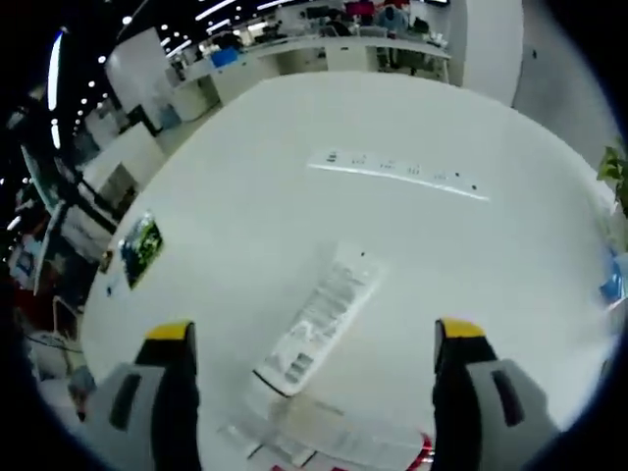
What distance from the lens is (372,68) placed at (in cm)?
163.6

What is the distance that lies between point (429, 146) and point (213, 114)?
333.3cm

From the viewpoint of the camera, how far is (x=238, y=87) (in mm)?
1994

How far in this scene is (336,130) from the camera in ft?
1.140

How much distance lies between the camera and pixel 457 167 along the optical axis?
258 mm

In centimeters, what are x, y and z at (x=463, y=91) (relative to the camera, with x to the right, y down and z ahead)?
(51.6, -49.5, 44.3)

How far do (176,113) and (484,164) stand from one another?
418.5 centimetres

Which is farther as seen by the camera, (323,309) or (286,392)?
(323,309)

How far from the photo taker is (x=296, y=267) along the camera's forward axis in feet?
0.713

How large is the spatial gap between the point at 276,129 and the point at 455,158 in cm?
35.5

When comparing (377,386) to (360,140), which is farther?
(360,140)

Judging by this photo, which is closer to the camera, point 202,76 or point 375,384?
point 375,384

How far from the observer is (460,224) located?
208mm

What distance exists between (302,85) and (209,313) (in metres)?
0.675

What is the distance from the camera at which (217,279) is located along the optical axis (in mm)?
225

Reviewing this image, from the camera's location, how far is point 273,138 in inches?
14.55

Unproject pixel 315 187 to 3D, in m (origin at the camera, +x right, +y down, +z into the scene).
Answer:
(0.000, -0.062, 0.275)

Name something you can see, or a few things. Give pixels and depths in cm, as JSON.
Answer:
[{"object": "white table", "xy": [472, 254], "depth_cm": 18.6}, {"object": "white power strip", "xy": [397, 170], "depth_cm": 27.0}, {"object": "green sachet", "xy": [140, 247], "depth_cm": 28.1}, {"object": "long white skincare tube", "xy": [319, 319], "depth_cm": 18.4}]
